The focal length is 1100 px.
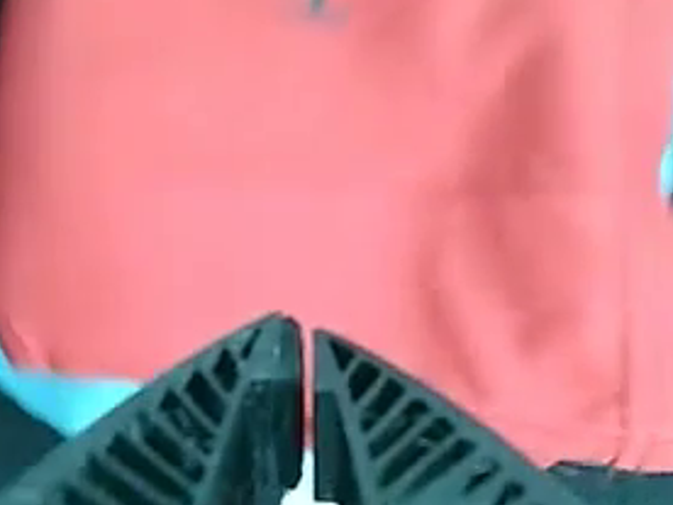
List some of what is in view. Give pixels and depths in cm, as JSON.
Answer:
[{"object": "folded teal shirt", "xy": [74, 401], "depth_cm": 23.2}, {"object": "folded red shirt", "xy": [327, 96], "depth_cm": 24.7}]

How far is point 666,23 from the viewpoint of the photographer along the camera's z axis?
10.33 inches

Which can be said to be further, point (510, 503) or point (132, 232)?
point (132, 232)

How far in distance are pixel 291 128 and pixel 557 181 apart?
6.1 cm

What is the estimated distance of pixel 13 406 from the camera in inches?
10.77

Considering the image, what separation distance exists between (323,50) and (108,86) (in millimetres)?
48

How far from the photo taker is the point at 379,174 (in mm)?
247

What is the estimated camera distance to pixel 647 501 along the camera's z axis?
0.988 ft

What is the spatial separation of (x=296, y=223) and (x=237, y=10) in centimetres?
5.0

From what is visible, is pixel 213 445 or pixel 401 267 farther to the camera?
pixel 401 267

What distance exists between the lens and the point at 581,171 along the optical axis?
0.814ft

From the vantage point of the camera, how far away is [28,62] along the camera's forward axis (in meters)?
0.239

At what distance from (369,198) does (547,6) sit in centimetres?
6.2

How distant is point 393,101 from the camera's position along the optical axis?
24.9cm

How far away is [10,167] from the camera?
0.772 feet

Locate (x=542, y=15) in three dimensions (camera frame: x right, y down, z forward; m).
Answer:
(0.048, -0.055, 0.253)

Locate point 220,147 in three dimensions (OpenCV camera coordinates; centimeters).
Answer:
(-2.5, -2.3, 24.1)

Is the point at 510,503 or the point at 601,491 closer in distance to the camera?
the point at 510,503
